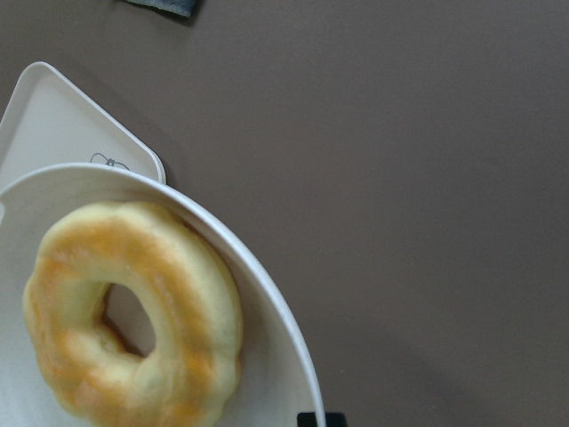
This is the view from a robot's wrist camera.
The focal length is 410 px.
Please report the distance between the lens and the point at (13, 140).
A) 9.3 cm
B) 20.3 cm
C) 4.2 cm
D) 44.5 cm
D) 44.5 cm
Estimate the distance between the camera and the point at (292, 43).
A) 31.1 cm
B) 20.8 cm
A) 31.1 cm
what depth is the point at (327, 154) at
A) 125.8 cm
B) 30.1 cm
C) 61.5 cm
B) 30.1 cm
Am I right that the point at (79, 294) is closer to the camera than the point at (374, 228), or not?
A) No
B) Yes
B) Yes
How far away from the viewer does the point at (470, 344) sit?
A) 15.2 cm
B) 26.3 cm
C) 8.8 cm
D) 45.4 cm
B) 26.3 cm
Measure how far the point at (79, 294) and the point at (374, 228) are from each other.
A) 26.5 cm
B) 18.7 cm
B) 18.7 cm
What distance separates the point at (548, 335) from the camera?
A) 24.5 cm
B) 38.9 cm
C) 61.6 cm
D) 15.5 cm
A) 24.5 cm
